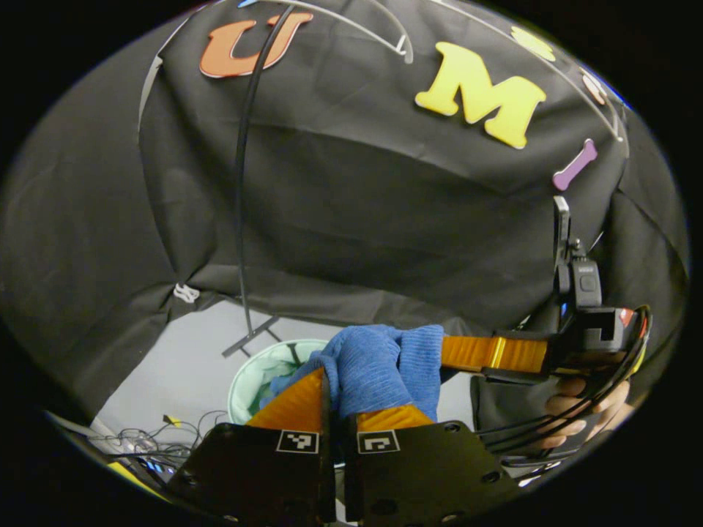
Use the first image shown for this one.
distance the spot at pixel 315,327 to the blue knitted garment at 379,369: 88.1 centimeters
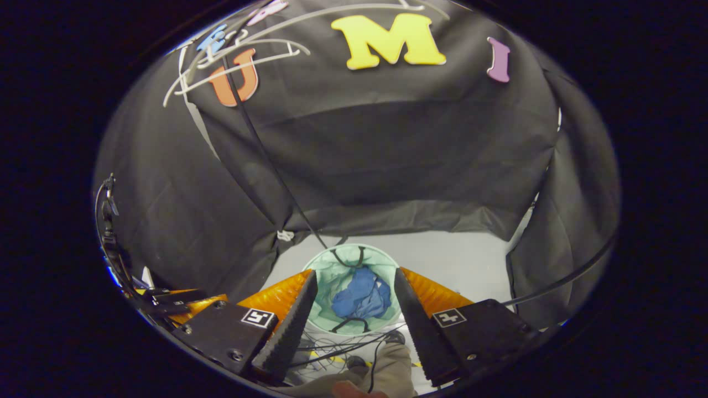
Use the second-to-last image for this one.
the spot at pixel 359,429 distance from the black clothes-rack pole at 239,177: 47.3 centimeters
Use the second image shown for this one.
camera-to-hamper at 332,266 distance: 57.7 centimeters
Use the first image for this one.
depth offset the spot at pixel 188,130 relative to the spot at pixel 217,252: -37.8 centimeters
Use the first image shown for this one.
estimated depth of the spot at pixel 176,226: 64.8 centimeters
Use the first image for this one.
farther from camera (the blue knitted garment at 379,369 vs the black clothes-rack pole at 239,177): The black clothes-rack pole
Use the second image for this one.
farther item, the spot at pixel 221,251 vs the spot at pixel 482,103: The spot at pixel 221,251
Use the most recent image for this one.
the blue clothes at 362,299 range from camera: 57.6 centimeters
